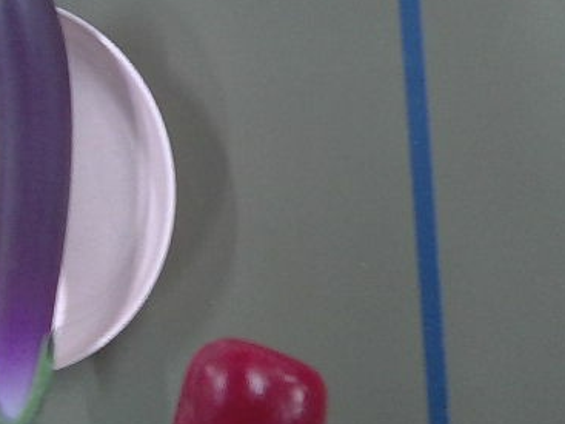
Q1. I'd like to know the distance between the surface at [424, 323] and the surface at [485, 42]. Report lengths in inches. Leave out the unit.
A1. 5.5

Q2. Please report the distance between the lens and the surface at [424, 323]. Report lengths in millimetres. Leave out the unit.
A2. 367

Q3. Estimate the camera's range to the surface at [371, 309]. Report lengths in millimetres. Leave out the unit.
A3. 370

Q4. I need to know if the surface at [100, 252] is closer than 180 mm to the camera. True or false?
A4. False

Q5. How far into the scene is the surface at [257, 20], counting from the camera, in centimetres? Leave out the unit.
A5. 37.0

